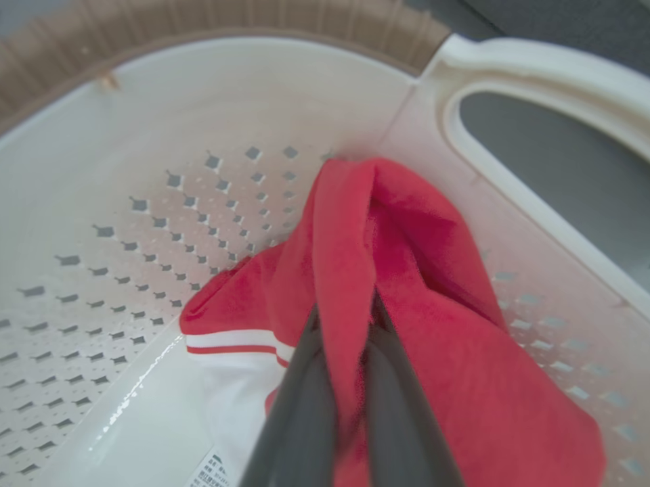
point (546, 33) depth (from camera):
15.7 cm.
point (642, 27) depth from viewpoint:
12.7 cm.
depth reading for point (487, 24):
18.2 cm.
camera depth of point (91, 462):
18.5 cm.
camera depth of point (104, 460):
18.6 cm.
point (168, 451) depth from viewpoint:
19.2 cm.
